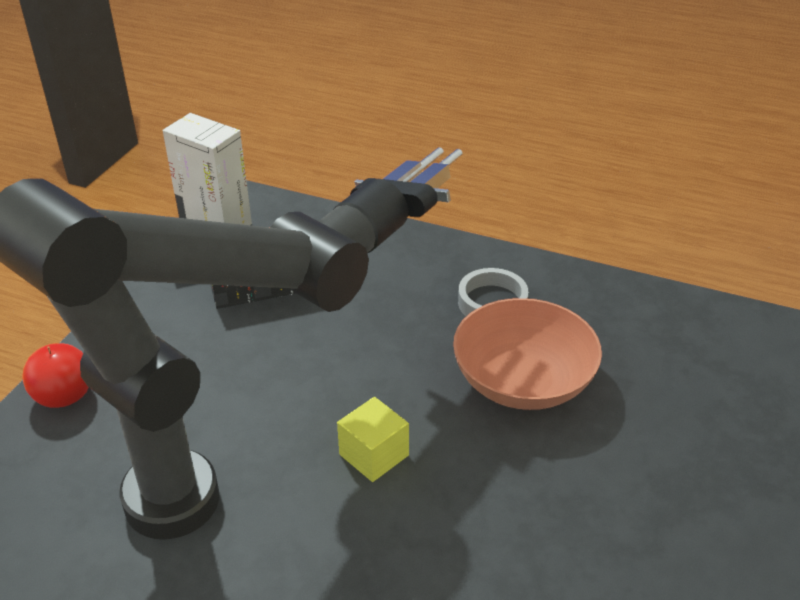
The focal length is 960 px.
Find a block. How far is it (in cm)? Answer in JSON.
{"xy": [373, 438], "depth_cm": 104.7}
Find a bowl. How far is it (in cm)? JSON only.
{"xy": [527, 353], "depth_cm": 122.4}
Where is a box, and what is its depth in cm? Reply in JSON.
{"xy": [207, 170], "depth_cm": 134.3}
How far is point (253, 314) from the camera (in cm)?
129.2
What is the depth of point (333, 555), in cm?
99.9
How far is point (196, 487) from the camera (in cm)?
102.4
